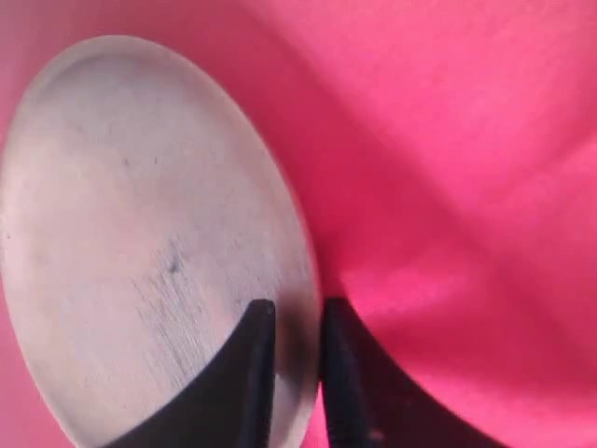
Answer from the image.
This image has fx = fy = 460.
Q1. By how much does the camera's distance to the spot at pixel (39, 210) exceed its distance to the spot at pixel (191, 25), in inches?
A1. about 1.5 in

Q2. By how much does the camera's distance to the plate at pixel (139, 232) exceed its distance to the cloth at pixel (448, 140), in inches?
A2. about 1.8 in

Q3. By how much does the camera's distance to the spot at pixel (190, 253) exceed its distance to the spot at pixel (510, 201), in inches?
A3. about 1.5 in

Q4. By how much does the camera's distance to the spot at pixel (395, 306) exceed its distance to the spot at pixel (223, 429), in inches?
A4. about 1.5 in

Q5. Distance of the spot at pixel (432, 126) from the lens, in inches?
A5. about 3.6 in

